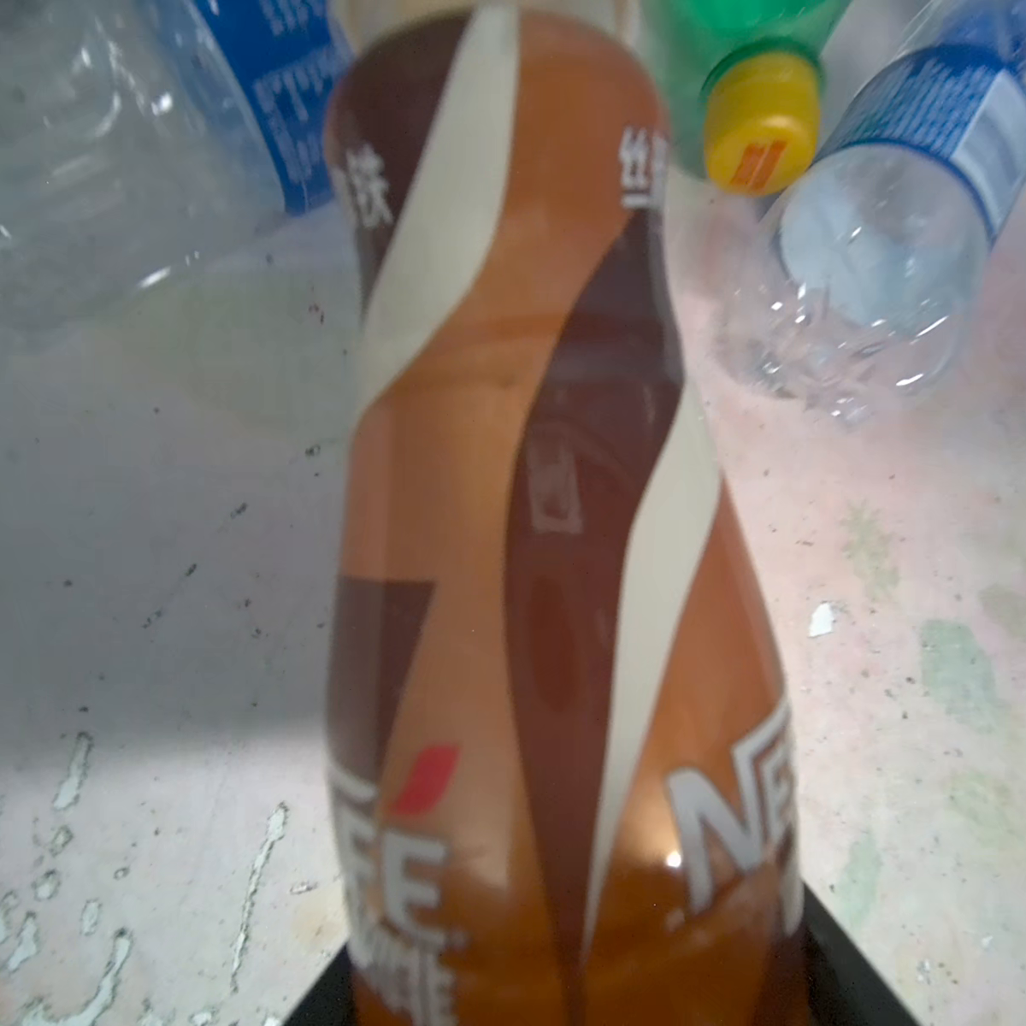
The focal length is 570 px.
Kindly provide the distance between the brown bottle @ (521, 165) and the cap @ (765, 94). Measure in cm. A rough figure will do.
approx. 13 cm
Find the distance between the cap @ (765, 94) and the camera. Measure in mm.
approx. 149 mm
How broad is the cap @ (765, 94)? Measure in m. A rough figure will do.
approx. 0.03 m
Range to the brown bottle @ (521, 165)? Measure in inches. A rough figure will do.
approx. 2 in
